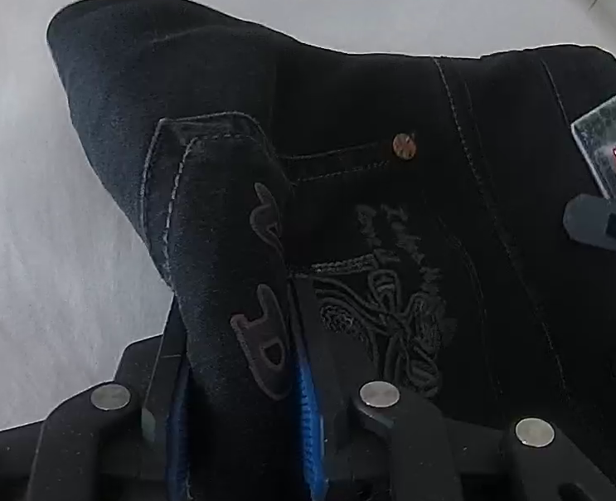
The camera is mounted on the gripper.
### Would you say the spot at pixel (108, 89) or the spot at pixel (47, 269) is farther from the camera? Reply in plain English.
From the camera's viewpoint, the farther of the spot at pixel (108, 89) and the spot at pixel (47, 269) is the spot at pixel (47, 269).

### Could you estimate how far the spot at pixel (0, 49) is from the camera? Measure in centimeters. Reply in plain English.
The range from the camera to the spot at pixel (0, 49) is 20.8 cm.

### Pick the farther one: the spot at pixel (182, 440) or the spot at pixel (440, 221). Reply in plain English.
Ranking the spot at pixel (182, 440) and the spot at pixel (440, 221) by depth, the farther comes out as the spot at pixel (440, 221).

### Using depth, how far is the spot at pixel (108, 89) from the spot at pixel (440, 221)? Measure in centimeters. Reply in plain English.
The vector from the spot at pixel (108, 89) to the spot at pixel (440, 221) has a length of 11.5 cm.

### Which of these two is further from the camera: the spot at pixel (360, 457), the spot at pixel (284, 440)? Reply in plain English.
Of the spot at pixel (360, 457) and the spot at pixel (284, 440), the one with the larger depth is the spot at pixel (284, 440).

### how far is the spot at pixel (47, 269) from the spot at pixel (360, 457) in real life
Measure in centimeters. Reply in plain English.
distance from the spot at pixel (360, 457) to the spot at pixel (47, 269) is roughly 14.2 cm

